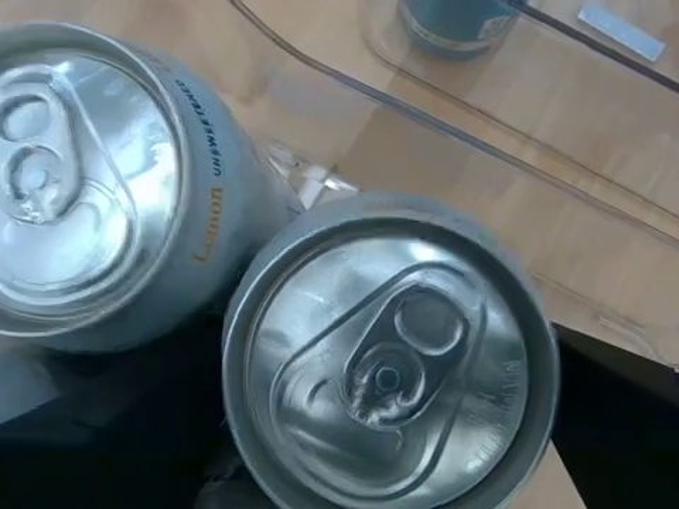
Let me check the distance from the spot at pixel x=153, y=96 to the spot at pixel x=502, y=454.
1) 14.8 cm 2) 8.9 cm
2

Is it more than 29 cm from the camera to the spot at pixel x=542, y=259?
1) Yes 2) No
2

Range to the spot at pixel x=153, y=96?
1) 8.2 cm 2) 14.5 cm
1

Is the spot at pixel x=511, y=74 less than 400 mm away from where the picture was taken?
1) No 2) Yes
2

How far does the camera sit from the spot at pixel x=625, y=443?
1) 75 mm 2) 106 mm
1

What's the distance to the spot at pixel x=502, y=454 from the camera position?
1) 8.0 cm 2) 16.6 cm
1

